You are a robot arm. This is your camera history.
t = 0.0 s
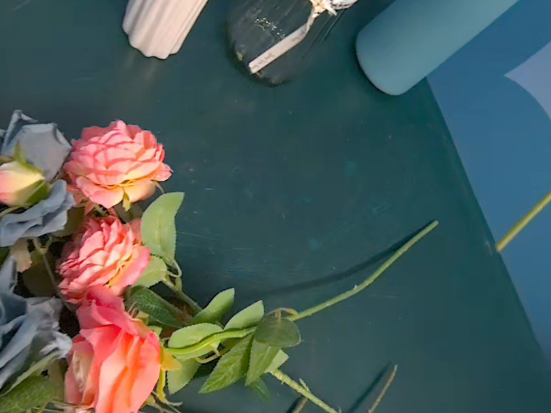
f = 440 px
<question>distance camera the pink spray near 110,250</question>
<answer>Its depth is about 261 mm.</answer>
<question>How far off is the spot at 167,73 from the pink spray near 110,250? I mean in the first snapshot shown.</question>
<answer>Looks like 201 mm.</answer>
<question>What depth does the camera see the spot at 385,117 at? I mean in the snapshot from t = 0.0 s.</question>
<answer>Its depth is about 582 mm.</answer>
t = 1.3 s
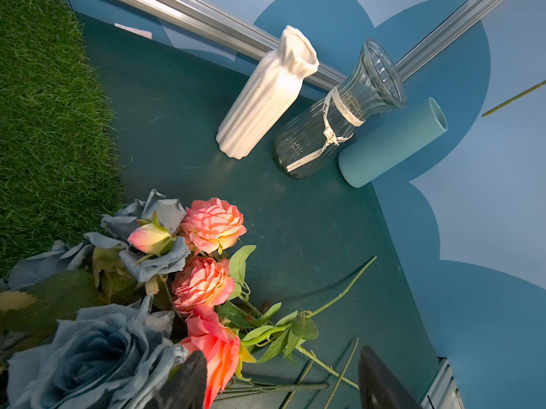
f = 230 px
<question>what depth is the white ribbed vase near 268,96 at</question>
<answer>281 mm from the camera.</answer>
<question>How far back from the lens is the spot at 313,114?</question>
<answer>Somewhere near 367 mm.</answer>
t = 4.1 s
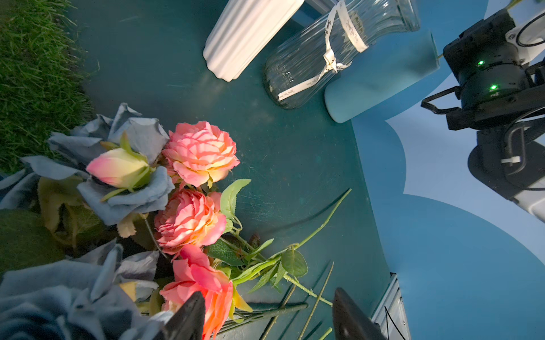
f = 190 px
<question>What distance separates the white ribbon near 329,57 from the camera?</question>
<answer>Depth: 260 mm.</answer>
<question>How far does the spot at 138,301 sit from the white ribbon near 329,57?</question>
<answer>About 328 mm, straight-line.</answer>
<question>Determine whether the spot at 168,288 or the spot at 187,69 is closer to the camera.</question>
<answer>It looks like the spot at 168,288 is nearer.</answer>
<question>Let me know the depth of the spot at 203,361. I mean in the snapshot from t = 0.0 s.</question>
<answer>It's roughly 314 mm from the lens.</answer>
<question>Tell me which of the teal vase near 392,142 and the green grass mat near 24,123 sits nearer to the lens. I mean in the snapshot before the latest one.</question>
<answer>Closer: the green grass mat</answer>
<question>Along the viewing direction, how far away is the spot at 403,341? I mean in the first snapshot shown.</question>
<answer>It's roughly 485 mm from the lens.</answer>
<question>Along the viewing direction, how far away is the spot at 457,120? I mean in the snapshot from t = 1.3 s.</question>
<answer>539 mm or so.</answer>
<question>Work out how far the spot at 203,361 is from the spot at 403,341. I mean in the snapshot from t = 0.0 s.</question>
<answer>255 mm</answer>
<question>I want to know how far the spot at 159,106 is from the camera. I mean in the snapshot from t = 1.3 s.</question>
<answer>About 333 mm.</answer>
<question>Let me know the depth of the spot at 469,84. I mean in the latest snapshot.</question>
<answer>It's roughly 253 mm from the lens.</answer>
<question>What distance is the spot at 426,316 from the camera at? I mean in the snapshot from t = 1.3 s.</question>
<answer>603 mm from the camera.</answer>
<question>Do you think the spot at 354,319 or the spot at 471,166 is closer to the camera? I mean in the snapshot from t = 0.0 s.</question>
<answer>The spot at 354,319.</answer>
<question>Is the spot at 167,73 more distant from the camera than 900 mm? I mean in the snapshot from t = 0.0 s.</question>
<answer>No</answer>
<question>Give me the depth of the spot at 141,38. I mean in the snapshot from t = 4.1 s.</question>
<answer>I'd say 218 mm.</answer>
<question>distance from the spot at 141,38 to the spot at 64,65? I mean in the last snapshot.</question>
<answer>Roughly 84 mm in a straight line.</answer>
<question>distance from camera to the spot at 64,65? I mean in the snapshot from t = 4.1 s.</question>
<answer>Looks like 167 mm.</answer>
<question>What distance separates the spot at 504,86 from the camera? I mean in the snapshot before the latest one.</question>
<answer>Looks like 480 mm.</answer>
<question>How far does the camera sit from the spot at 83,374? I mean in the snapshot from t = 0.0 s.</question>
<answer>Estimated at 230 mm.</answer>
